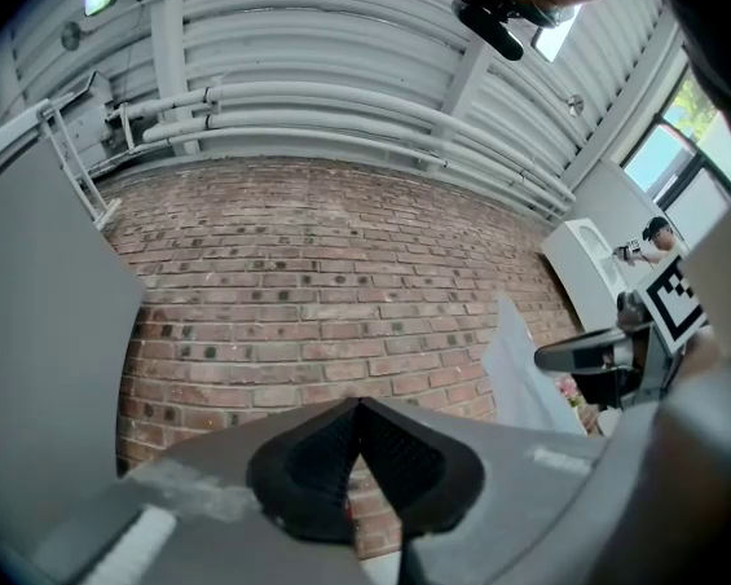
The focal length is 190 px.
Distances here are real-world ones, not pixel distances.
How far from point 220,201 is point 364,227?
677 mm

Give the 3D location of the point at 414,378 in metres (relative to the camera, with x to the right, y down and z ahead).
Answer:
(0.144, 0.247, 0.529)

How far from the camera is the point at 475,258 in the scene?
0.910m

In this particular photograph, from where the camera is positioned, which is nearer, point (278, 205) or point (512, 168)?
point (278, 205)

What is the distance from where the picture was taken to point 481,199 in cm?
139.0

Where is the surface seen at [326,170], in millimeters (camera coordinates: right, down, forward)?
(-220, -724, 1030)

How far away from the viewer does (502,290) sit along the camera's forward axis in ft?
2.765

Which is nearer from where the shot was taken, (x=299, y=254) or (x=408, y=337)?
(x=408, y=337)

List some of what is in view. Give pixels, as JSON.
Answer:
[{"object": "paper", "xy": [515, 378]}]

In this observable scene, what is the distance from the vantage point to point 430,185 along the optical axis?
4.074 ft

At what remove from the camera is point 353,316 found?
1.921 ft

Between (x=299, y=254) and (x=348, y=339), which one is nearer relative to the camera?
(x=348, y=339)

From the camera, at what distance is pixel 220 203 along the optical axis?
27.76 inches

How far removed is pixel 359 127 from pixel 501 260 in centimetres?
110.1

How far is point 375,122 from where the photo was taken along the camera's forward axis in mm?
932

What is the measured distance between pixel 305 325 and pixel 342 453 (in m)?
0.479

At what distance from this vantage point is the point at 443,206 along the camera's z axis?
111.4 cm

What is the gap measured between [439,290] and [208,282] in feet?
2.663
